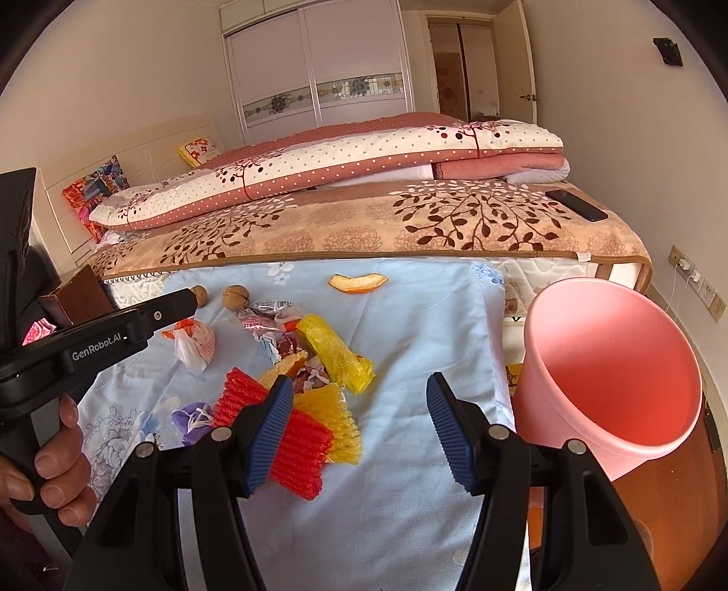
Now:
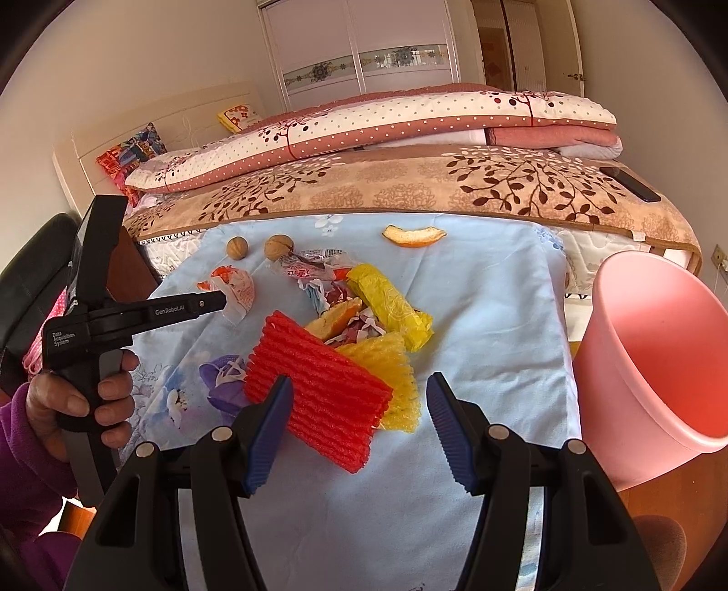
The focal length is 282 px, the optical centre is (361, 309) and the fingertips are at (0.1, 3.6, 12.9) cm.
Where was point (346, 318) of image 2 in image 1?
[295, 368]
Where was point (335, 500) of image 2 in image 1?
[298, 523]
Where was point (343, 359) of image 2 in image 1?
[294, 405]
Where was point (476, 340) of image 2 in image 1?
[413, 380]
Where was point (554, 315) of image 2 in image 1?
[487, 351]
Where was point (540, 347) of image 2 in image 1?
[473, 381]
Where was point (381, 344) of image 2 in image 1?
[323, 394]
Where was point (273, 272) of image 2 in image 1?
[231, 323]
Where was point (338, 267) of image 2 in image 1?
[287, 320]
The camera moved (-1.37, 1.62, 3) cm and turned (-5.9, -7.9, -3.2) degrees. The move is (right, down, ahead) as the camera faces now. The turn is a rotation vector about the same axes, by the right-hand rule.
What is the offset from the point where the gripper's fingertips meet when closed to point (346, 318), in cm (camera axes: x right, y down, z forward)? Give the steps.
Same point in image 1: (295, 368)
Lens distortion: too large to triangulate
Estimated depth ≈ 19.3 cm
Right of the camera = (x - centre x) × depth / focal length = (346 - 361) × 19.3 / 282 = -1.0 cm
Down from the camera = (y - centre y) × depth / focal length = (318 - 309) × 19.3 / 282 = 0.6 cm
Offset = (right, down, depth) - fingertips = (-1.0, 0.6, 19.3) - (0.1, 3.6, 12.9) = (-1.1, -3.0, 6.4) cm
Between the fingers? no
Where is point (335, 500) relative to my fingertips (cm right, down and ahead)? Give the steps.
Same point in image 1: (298, 523)
Lens distortion: too large to triangulate
Estimated depth ≈ 13.6 cm
Right of the camera ≈ -1.5 cm
Down from the camera ≈ 11.2 cm
Offset = (right, down, depth) - fingertips = (-1.5, 11.2, 13.6) - (0.1, 3.6, 12.9) = (-1.6, 7.6, 0.7) cm
Between the fingers? no
